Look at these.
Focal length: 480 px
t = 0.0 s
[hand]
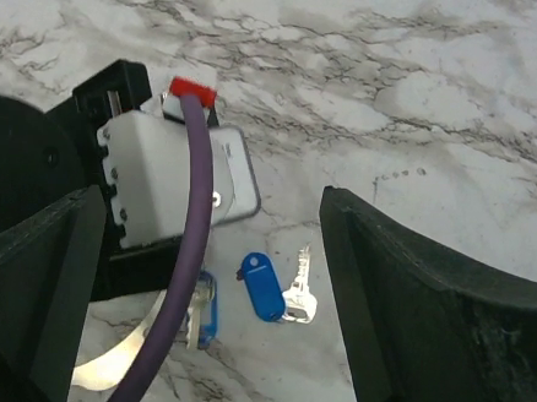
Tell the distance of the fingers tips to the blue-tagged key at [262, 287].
212 mm away.
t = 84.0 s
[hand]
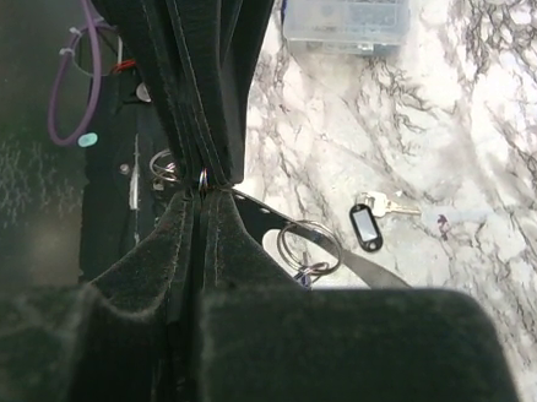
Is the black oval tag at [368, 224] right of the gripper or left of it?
The black oval tag at [368, 224]? right.
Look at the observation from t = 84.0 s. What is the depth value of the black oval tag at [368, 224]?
465 mm, roughly.
